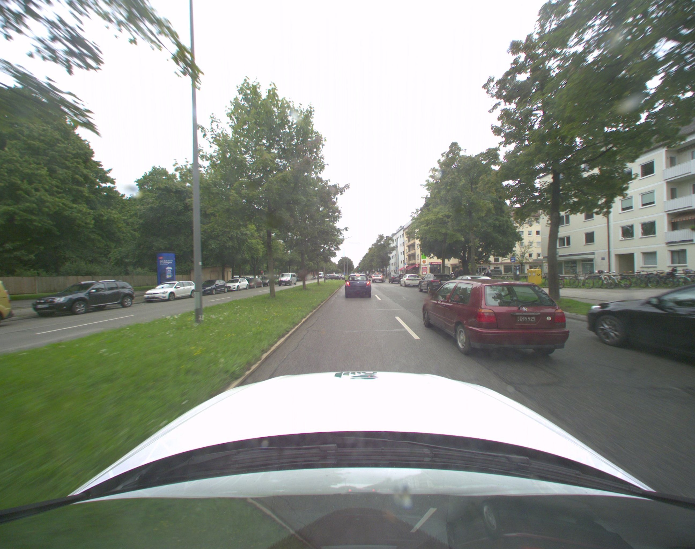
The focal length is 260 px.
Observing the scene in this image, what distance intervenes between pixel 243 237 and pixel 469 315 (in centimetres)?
2952

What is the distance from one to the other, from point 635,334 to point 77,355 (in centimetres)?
990

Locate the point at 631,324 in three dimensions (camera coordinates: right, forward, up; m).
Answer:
(5.32, 4.95, -0.97)

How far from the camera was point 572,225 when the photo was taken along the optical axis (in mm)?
34288

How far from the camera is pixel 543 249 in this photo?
3947 centimetres

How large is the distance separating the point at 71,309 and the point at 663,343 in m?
20.7

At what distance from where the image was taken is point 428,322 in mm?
7105

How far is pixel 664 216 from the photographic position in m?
24.3

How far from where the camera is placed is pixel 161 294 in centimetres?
1872

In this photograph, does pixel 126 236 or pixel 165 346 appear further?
pixel 126 236

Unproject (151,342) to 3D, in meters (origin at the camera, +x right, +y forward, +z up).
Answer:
(-3.80, 4.92, -1.30)

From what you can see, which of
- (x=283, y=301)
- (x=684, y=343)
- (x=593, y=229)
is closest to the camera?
(x=684, y=343)

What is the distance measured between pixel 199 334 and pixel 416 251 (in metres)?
67.7

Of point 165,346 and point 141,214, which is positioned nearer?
point 165,346

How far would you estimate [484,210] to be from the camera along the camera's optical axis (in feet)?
60.4

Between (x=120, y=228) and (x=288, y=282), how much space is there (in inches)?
848

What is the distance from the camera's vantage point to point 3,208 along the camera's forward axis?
1331cm

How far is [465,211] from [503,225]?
15.2m

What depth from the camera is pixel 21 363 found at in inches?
152

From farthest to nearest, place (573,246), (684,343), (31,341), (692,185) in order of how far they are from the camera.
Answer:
(573,246), (692,185), (31,341), (684,343)

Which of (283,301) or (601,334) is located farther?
(283,301)

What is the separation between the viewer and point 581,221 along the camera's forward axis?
108 ft

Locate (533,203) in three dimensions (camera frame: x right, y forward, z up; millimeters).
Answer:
(8160, 11739, 3111)
